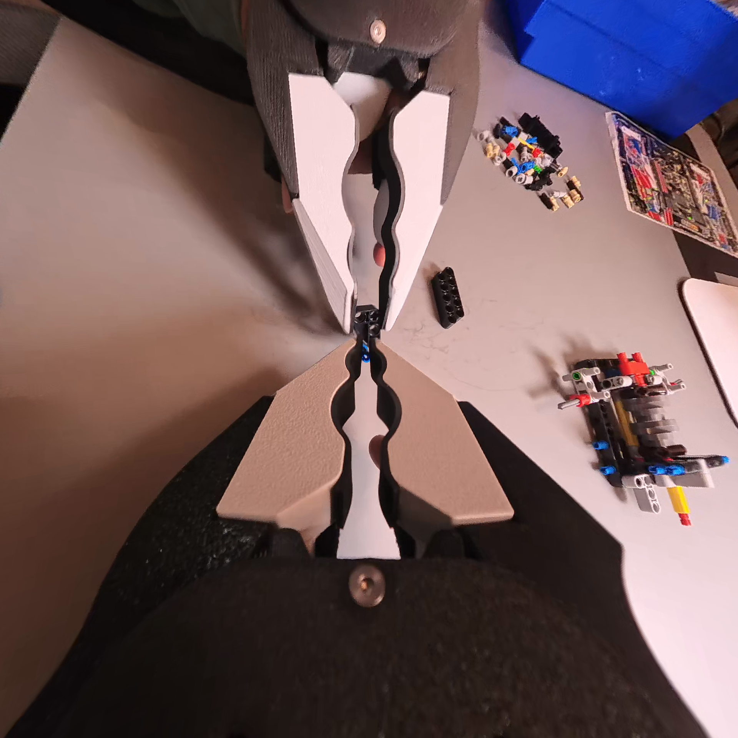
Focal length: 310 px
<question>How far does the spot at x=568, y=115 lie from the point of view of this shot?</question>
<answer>0.359 metres.</answer>
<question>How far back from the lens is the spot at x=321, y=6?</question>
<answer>0.106 metres.</answer>
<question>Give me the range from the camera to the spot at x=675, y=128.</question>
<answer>0.416 metres.</answer>
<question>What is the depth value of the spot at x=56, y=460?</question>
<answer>0.127 metres.</answer>
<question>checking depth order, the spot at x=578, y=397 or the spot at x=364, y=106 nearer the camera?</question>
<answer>The spot at x=364, y=106.</answer>
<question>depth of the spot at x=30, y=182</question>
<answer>0.157 metres.</answer>
